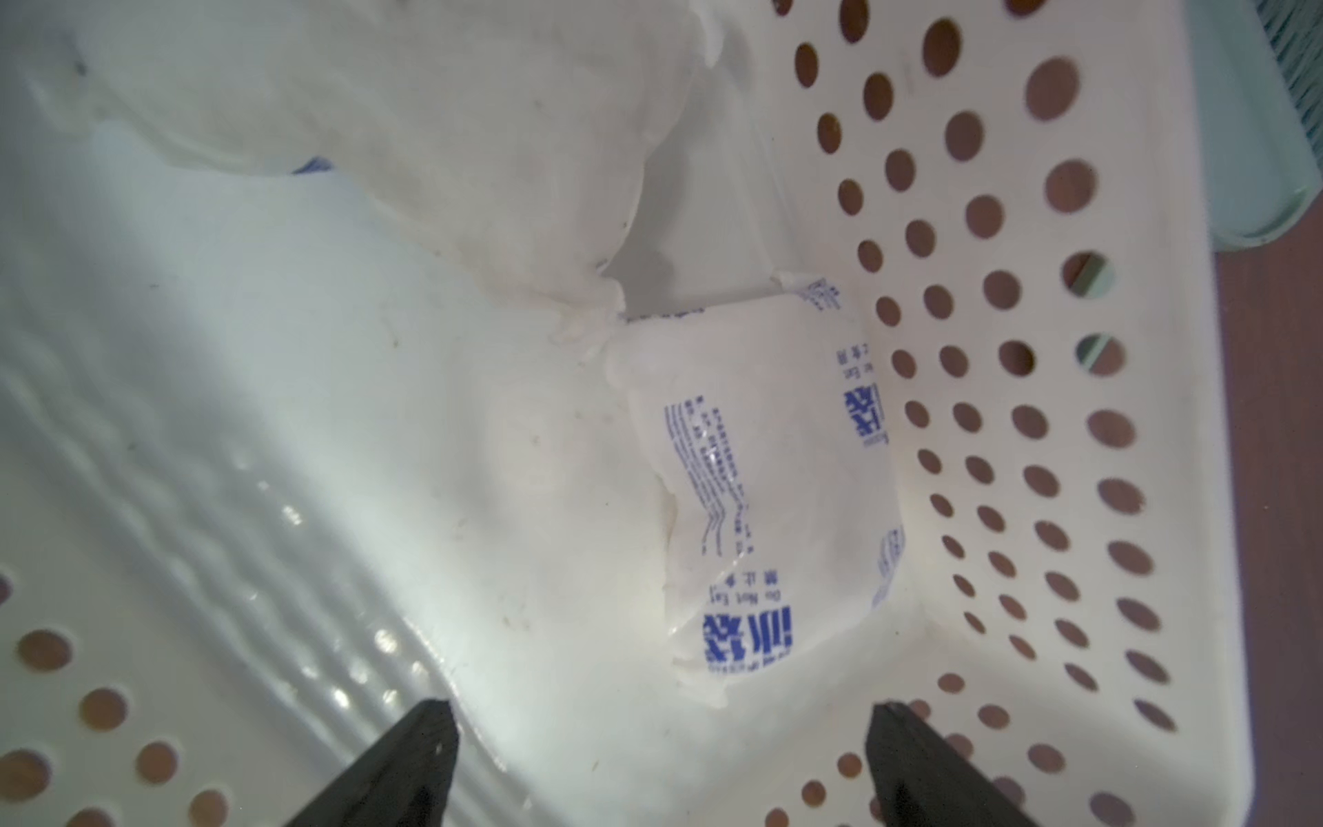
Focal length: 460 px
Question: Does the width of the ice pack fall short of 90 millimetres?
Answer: Yes

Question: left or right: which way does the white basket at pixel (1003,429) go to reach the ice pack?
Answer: Left

